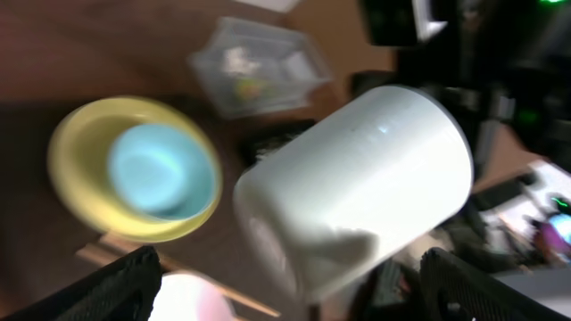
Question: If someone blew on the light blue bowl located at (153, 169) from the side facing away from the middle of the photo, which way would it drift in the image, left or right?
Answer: Right

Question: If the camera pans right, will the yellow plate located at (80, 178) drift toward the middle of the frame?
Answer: No

